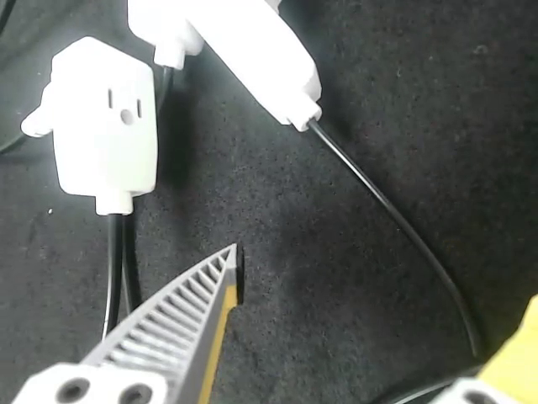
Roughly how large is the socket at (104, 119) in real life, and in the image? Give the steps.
Actual span ~ 5.2 cm
Edge pixels: (69, 193), (135, 59)
Span in pixels = sqrt((135 - 69)**2 + (193 - 59)**2) = 149 px
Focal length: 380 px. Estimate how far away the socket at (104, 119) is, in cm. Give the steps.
Distance from the camera = focal length * actual span / span in pixels = 380 * 5.2 / 149 = 13.3 cm
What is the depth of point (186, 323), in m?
0.092
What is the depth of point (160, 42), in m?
0.136
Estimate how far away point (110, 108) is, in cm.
12.6
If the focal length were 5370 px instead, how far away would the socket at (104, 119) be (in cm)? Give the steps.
Distance from the camera = focal length * actual span / span in pixels = 5370 * 5.2 / 149 = 187.4 cm
